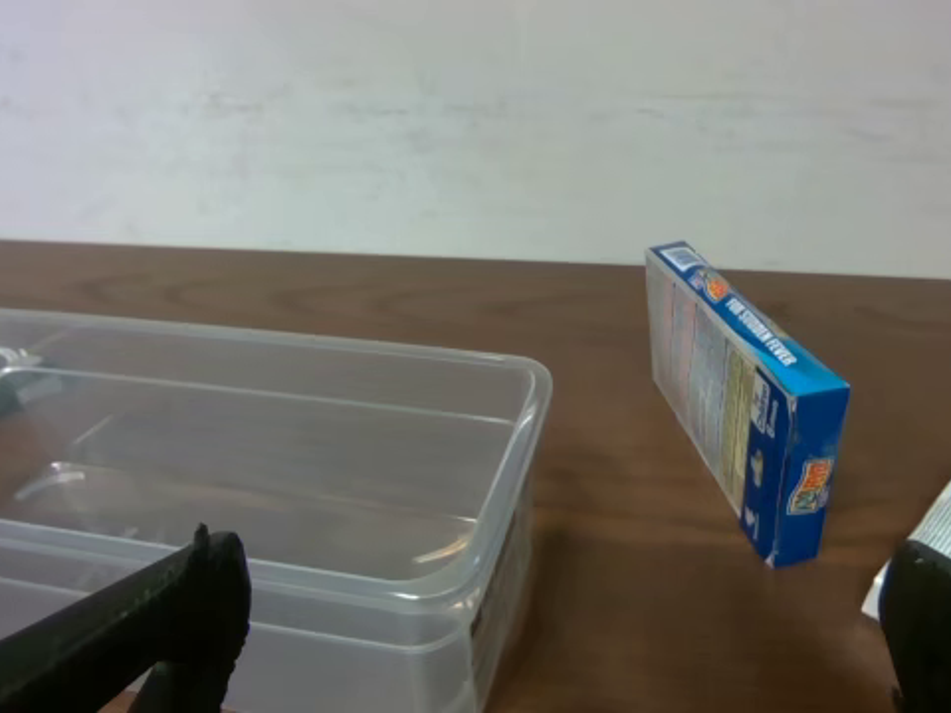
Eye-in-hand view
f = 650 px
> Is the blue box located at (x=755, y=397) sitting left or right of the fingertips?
Right.
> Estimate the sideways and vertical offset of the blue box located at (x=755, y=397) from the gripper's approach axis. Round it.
Move the gripper 0.08 m to the right and 0.06 m down.
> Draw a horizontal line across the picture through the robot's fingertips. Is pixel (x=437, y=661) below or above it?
In the picture, pixel (x=437, y=661) is below the robot's fingertips.
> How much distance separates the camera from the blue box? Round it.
It's about 0.28 m away.
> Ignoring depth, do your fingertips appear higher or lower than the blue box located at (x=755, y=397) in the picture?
The fingertips are lower in the picture.
